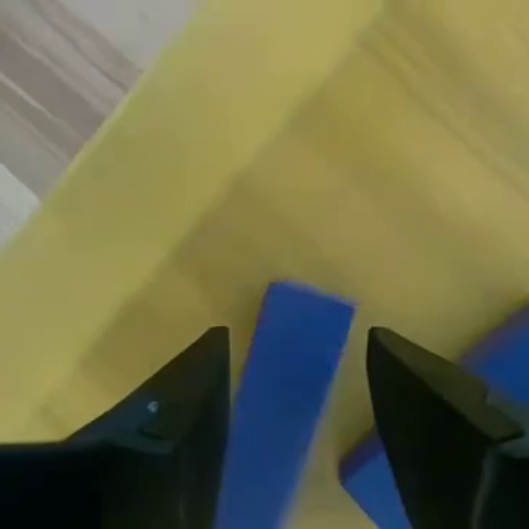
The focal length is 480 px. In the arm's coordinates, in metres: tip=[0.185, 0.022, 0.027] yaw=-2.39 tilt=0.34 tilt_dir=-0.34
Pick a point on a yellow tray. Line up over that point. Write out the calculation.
Yellow tray: pixel (140, 193)
Spot straight below the gripper: (313, 342)
Offset right in the image ≈ -0.059 m
Offset up in the image ≈ 0.039 m
Image right, in the arm's axes = (cos(yaw), sin(yaw)) = (cos(-2.39), sin(-2.39)) = (-0.731, -0.683)
Image up, in the arm's axes = (-sin(yaw), cos(yaw)) = (0.683, -0.731)
Move = offset right · image right + offset up · image up = -0.059 · (-0.731, -0.683) + 0.039 · (0.683, -0.731) = (0.070, 0.012) m
Target = tip + move = (0.185, 0.022) + (0.070, 0.012) = (0.255, 0.034) m
Length of the move = √(0.070² + 0.012²) = 0.071 m
Lined up before the move (within 0.02 m)? 0.071 ≥ 0.02, so no
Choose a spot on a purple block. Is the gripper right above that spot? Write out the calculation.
Purple block: pixel (285, 397)
Spot straight below the gripper: (313, 342)
Offset right in the image ≈ -0.006 m
Offset up in the image ≈ -0.014 m
Image right, in the arm's axes = (cos(yaw), sin(yaw)) = (cos(-2.39), sin(-2.39)) = (-0.731, -0.683)
Image up, in the arm's axes = (-sin(yaw), cos(yaw)) = (0.683, -0.731)
Move = offset right · image right + offset up · image up = -0.006 · (-0.731, -0.683) + (-0.014) · (0.683, -0.731) = (-0.005, 0.014) m
Target = tip + move = (0.185, 0.022) + (-0.005, 0.014) = (0.180, 0.036) m
Length of the move = √((-0.005)² + 0.014²) = 0.015 m
Lined up (within 0.02 m)? 0.015 < 0.02, so yes
